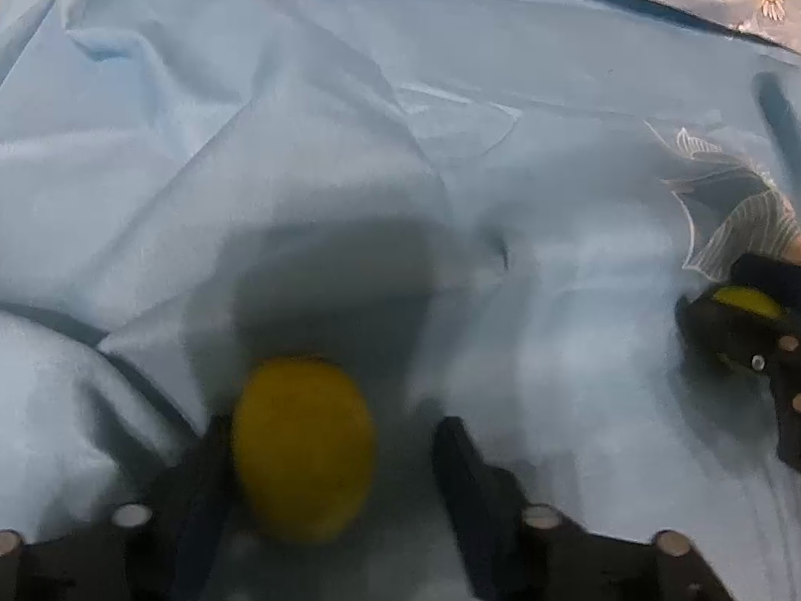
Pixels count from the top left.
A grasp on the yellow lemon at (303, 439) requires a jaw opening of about 3.1cm.
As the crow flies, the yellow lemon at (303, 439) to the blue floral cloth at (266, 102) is 11.7cm.
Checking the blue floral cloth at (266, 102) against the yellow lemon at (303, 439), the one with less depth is the yellow lemon.
